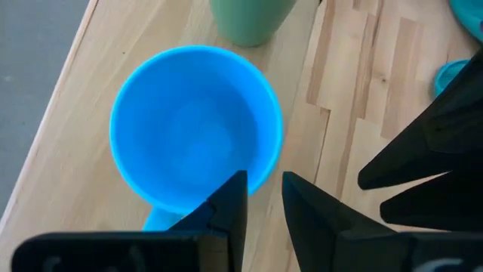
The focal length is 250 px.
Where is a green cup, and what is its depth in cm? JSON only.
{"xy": [250, 18], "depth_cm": 17.2}
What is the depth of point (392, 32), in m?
0.414
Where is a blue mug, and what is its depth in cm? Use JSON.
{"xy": [195, 132], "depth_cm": 19.2}
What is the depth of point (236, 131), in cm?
19.0
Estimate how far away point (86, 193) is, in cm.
19.6
